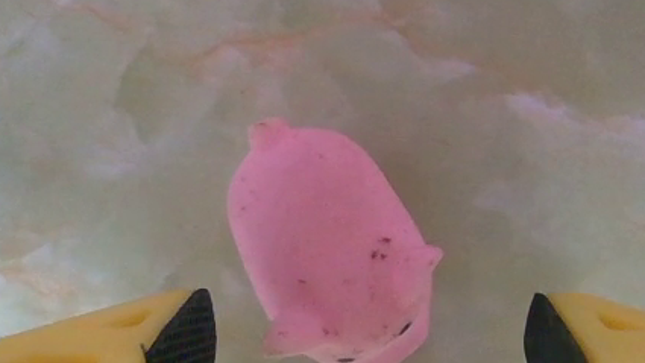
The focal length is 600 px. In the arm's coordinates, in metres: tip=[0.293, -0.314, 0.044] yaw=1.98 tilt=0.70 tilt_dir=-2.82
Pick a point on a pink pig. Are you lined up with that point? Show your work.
Pink pig: at (331, 252)
Spot straight below the gripper: (371, 282)
Offset right in the picture ≈ -0.007 m
Offset up in the picture ≈ 0.004 m
Picture right, in the arm's axes = (cos(yaw), sin(yaw)) = (cos(1.98), sin(1.98)) = (-0.398, 0.917)
Picture up, in the arm's axes = (-sin(yaw), cos(yaw)) = (-0.917, -0.398)
Move = offset right · picture right + offset up · picture up = -0.007 · (-0.398, 0.917) + 0.004 · (-0.917, -0.398) = (-0.001, -0.008) m
Goal = tip + move = (0.293, -0.314) + (-0.001, -0.008) = (0.292, -0.322) m
Length of the move = √((-0.001)² + (-0.008)²) = 0.008 m
Lined up (within 0.02 m)? 0.008 < 0.02, so yes
